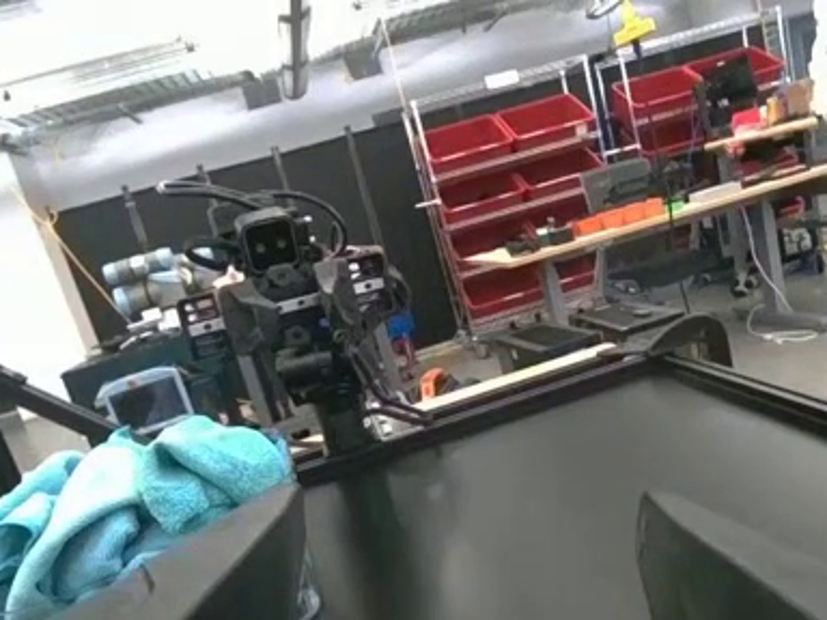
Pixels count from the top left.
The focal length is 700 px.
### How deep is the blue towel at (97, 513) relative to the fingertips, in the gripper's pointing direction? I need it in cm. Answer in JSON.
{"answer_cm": 28.4}

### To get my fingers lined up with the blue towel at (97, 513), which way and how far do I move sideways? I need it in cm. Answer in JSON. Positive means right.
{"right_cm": -20.7}

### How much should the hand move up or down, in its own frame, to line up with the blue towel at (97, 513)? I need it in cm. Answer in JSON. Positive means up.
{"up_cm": -16.8}

